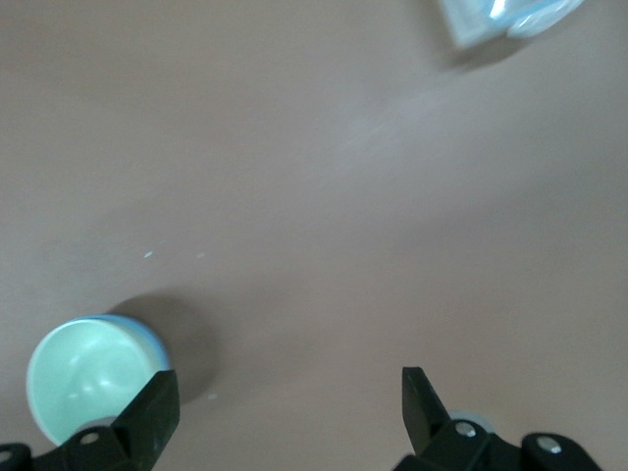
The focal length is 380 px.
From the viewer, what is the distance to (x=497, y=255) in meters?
0.460

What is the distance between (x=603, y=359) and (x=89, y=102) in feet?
2.259

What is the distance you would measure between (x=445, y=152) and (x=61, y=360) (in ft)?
1.577

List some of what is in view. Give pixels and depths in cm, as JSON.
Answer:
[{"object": "green bowl", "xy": [82, 381], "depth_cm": 41.4}]

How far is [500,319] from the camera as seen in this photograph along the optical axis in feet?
1.525

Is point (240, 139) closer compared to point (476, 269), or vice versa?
point (240, 139)

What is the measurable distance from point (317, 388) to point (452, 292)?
0.198 metres

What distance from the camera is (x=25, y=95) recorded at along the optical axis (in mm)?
405

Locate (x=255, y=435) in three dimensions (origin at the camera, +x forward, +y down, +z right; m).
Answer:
(0.448, 0.235, -0.072)

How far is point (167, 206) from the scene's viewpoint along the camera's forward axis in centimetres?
42.4

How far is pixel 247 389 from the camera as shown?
44.3 cm

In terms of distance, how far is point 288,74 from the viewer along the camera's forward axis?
42.7cm

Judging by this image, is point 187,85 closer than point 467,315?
Yes

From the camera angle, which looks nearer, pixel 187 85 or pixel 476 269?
pixel 187 85

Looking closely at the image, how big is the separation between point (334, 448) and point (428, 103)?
0.427m

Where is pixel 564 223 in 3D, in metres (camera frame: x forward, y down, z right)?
(0.464, -0.017, 0.306)

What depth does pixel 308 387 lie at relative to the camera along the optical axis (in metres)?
0.450

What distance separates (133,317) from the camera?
0.428 meters
